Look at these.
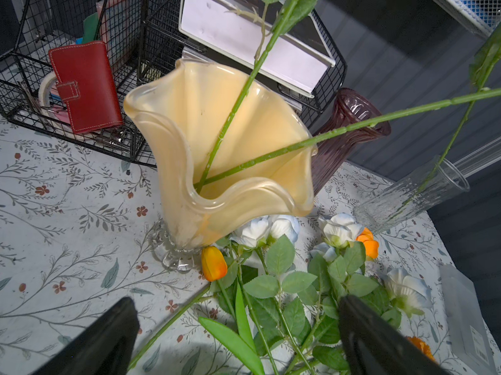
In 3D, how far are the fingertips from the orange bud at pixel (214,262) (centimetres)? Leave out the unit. 20.1
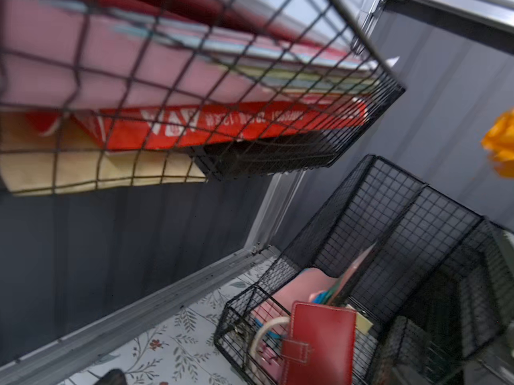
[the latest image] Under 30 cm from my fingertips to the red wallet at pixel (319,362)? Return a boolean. true
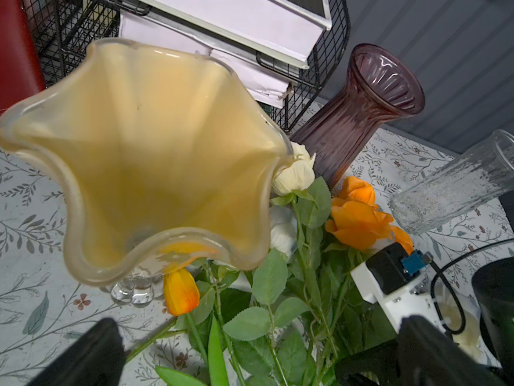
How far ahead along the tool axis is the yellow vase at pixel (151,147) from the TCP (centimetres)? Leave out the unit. 14.9
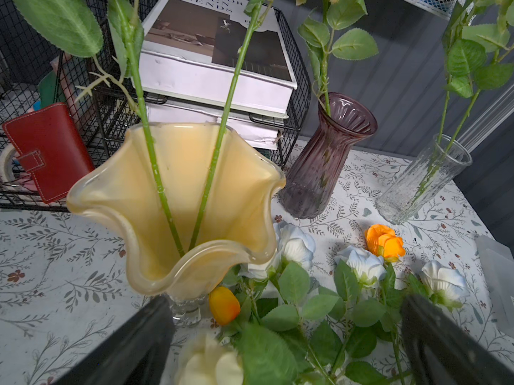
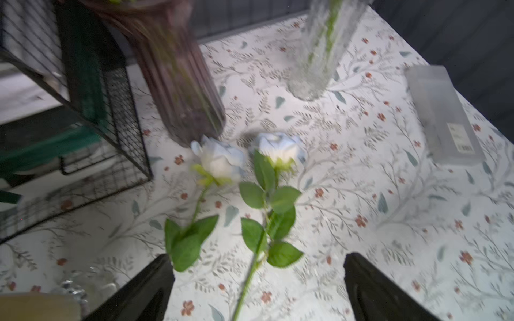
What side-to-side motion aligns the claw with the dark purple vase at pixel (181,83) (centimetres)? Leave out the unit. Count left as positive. 8.7
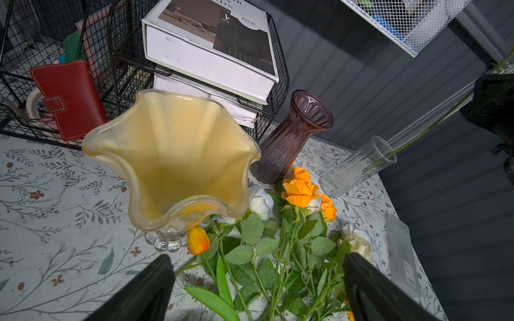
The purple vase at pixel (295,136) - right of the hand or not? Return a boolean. true
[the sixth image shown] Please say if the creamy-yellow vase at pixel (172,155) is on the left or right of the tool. left
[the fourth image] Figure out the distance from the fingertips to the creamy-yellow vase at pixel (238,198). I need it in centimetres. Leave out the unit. 15.7
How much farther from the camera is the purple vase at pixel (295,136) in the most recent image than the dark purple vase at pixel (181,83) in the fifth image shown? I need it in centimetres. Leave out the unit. 16.2
